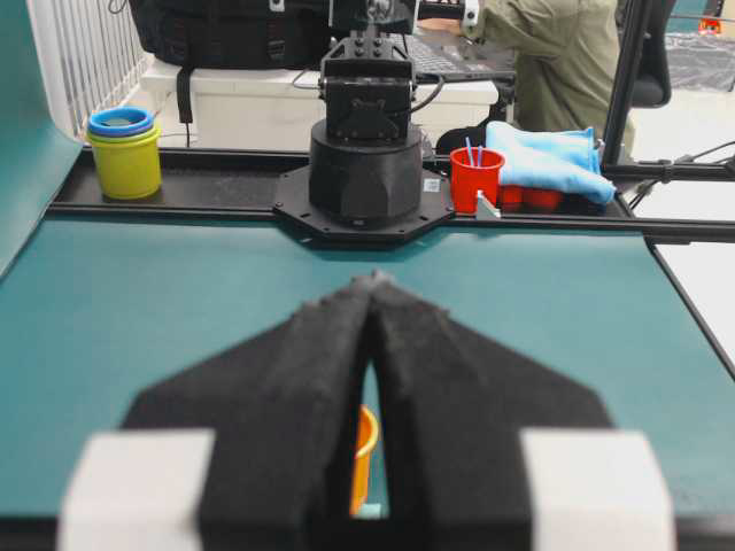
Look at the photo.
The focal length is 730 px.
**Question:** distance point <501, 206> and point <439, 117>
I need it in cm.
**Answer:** Around 78.6 centimeters.

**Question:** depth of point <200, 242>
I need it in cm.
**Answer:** Around 77.5 centimeters.

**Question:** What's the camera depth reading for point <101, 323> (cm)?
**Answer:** Around 64.6 centimeters.

